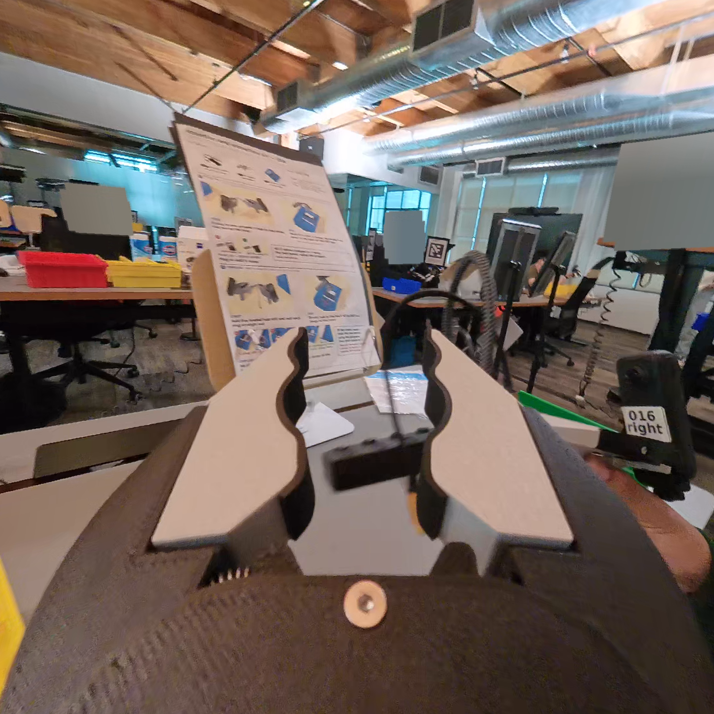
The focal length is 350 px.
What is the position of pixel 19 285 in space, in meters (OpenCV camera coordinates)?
(-1.350, -0.290, 1.498)

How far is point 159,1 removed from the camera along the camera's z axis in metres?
4.210

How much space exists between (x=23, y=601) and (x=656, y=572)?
1.700ft

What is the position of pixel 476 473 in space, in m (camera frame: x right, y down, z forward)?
(0.025, 0.024, 0.073)

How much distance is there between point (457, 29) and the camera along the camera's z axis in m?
2.654

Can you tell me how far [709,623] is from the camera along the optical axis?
0.238 meters

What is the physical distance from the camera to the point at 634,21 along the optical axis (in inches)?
129.07

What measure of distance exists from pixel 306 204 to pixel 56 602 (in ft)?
2.326

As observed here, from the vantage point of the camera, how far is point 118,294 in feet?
5.042

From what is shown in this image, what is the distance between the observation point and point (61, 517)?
0.458 metres

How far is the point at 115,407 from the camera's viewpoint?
214.4cm

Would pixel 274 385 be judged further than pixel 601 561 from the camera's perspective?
Yes

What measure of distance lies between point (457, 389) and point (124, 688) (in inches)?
3.29

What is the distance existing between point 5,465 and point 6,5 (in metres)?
6.757

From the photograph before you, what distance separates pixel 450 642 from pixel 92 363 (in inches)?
113.11

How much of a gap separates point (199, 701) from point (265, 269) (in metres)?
0.584

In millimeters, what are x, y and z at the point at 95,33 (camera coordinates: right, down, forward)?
(-3372, -4213, 4842)

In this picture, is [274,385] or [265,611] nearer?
[265,611]

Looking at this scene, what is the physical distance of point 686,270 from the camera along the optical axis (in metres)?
1.456

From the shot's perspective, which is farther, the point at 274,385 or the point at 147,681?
the point at 274,385

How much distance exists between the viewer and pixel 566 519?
6.3cm
